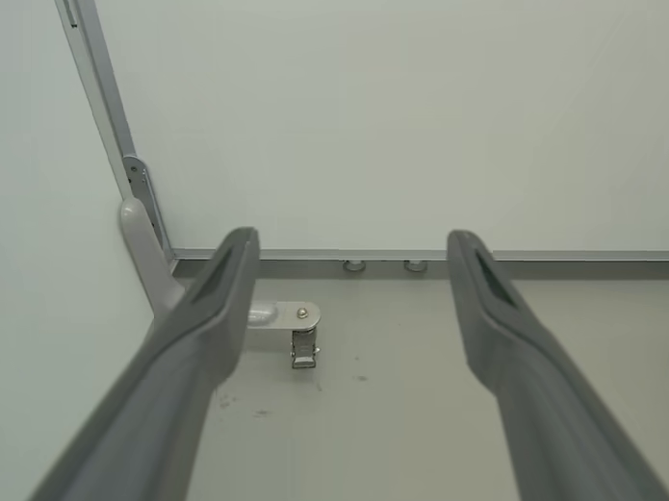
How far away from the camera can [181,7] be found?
0.479m

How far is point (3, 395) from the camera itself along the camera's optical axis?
33.8cm

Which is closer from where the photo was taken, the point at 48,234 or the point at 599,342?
the point at 48,234

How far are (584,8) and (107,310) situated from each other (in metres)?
0.592

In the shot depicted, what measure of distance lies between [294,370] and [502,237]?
1.154ft

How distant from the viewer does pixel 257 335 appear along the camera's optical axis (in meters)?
0.683

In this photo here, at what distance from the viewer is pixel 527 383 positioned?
7.0 centimetres

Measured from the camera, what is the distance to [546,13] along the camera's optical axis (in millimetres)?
478

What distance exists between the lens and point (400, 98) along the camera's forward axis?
54.3cm

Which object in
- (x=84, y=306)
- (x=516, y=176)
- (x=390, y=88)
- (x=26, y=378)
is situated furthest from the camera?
(x=516, y=176)

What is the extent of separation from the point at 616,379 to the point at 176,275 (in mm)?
650

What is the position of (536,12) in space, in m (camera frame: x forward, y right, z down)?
(0.477, 0.217, -0.255)

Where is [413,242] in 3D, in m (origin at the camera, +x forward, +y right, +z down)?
(0.688, 0.118, -0.012)

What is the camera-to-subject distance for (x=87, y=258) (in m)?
0.438

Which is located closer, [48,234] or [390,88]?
[48,234]

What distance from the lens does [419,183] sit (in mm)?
620

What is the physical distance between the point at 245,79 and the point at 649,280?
2.320ft

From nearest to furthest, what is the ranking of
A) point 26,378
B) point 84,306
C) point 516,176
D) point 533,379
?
point 533,379 < point 26,378 < point 84,306 < point 516,176

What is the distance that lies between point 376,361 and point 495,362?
58.6cm

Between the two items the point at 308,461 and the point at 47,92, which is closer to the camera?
the point at 47,92

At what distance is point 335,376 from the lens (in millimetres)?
632

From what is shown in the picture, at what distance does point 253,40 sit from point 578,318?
0.600 metres

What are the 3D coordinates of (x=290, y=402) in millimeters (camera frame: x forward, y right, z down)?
(603, -54, 191)
